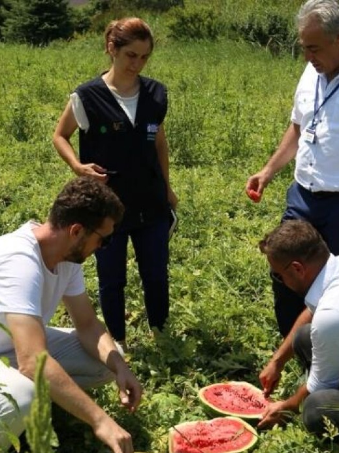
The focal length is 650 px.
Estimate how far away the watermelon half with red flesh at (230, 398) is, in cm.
344.1
